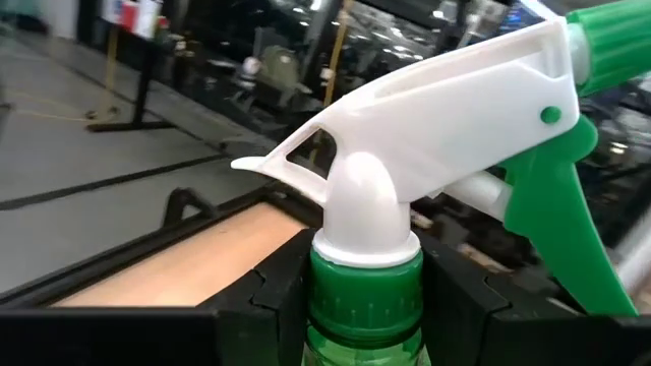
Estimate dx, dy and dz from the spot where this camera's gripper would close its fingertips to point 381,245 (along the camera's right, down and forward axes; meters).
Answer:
(0.002, -0.005, -0.032)

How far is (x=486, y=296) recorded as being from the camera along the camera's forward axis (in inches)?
2.52

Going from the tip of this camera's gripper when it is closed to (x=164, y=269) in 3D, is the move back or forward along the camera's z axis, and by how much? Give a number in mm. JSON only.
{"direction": "forward", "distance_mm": 284}

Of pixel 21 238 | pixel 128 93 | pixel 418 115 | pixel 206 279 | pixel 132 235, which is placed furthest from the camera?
pixel 128 93

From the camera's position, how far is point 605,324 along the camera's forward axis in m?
0.04

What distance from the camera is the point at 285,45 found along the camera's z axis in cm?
295.6

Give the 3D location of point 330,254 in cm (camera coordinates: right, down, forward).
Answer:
(0.0, 1.7, 7.9)

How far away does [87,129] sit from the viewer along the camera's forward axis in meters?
2.40

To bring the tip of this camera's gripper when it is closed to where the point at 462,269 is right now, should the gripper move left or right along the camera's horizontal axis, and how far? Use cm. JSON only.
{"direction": "right", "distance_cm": 2.1}

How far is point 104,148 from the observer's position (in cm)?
224.8

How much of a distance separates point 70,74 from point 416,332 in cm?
414.0

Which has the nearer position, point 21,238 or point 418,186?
point 418,186

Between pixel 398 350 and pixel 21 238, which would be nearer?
pixel 398 350

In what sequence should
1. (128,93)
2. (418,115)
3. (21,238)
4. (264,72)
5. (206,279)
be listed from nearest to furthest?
(418,115) → (206,279) → (21,238) → (264,72) → (128,93)

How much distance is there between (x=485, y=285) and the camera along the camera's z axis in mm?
68

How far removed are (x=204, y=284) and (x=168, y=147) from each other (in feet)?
8.35

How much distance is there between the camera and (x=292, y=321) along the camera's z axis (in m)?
0.07

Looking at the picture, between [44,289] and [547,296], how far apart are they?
43.8 cm

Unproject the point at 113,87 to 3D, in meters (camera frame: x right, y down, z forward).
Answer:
(-2.149, -0.982, 3.257)

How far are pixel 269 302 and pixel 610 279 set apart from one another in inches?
3.85

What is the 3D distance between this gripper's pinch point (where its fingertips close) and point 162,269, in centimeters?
36.1

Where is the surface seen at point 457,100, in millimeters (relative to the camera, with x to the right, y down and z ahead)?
(28, -19, 72)

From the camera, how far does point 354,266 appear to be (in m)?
0.08

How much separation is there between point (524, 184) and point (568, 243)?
0.02 m

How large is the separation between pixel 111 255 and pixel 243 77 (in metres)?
1.92

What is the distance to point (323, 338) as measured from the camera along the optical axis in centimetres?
8.1
